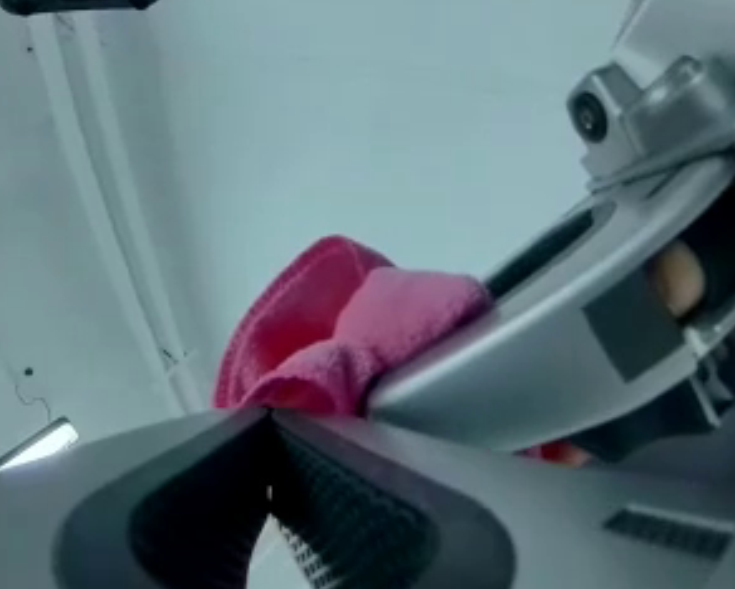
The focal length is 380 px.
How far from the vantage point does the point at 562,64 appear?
28.02 inches

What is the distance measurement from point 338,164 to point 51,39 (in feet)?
3.743

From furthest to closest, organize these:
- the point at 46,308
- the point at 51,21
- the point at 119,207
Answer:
1. the point at 46,308
2. the point at 119,207
3. the point at 51,21

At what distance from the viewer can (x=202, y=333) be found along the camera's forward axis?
8.457 ft

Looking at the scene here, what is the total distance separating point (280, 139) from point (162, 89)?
0.686 meters

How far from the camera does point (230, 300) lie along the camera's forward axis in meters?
2.065

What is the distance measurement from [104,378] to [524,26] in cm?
287.9

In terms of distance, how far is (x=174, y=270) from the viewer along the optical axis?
7.371 ft

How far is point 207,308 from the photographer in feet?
7.549

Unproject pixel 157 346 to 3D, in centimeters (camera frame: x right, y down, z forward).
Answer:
(-118.0, 33.5, 197.4)

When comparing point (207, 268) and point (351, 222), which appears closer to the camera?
point (351, 222)

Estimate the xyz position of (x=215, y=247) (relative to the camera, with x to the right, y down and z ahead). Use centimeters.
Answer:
(-77.3, -22.9, 183.2)

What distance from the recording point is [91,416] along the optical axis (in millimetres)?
2221

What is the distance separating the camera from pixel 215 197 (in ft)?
5.202

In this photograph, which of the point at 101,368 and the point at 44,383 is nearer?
the point at 44,383

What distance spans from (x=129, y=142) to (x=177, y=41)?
2.698 ft

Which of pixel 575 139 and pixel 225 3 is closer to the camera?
pixel 575 139

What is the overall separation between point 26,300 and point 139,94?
1.328 meters

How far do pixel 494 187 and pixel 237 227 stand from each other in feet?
3.704

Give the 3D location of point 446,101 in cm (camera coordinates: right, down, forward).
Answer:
(21.4, -46.1, 88.3)

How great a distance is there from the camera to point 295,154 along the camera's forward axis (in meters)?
1.212

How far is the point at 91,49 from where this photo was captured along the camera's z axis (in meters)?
0.968

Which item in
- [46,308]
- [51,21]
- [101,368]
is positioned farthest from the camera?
[101,368]
